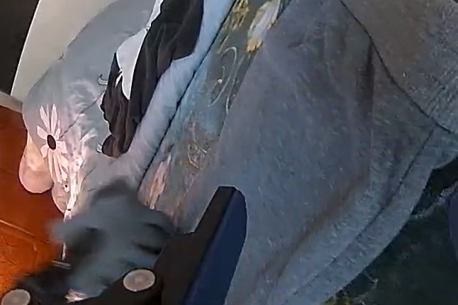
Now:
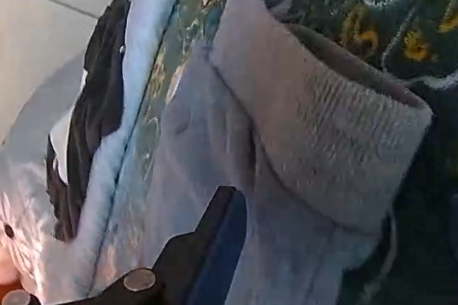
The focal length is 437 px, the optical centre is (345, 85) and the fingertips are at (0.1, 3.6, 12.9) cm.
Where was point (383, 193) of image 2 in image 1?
out of view
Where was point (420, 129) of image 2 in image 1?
out of view
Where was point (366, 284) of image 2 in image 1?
[444, 190]
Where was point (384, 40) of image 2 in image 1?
out of view
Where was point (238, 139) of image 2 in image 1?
[357, 54]
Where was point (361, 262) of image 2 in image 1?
[448, 162]
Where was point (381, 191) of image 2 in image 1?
out of view
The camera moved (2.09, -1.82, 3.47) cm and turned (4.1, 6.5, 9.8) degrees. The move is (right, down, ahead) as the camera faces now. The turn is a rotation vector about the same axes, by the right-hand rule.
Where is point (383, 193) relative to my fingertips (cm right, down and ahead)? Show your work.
In image 1: out of view, so can't triangulate
Depth ~ 12.8 cm
Right of the camera = (x - centre x) * depth / focal length = (383 - 345) * 12.8 / 437 = 1.1 cm
Down from the camera = (y - centre y) * depth / focal length = (193 - 85) * 12.8 / 437 = 3.2 cm
Offset = (right, down, depth) - fingertips = (1.1, 3.2, 12.8) - (0.1, 3.6, 12.9) = (1.0, -0.4, -0.1) cm
Is that point where the fingertips would close? yes
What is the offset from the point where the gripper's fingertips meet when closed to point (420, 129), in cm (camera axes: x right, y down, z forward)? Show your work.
In image 1: out of view, so can't triangulate
Depth ~ 12.2 cm
Right of the camera = (x - centre x) * depth / focal length = (420 - 345) * 12.2 / 437 = 2.1 cm
Down from the camera = (y - centre y) * depth / focal length = (129 - 85) * 12.2 / 437 = 1.2 cm
Offset = (right, down, depth) - fingertips = (2.1, 1.2, 12.2) - (0.1, 3.6, 12.9) = (2.0, -2.4, -0.7) cm
Is that point where the fingertips would close? no
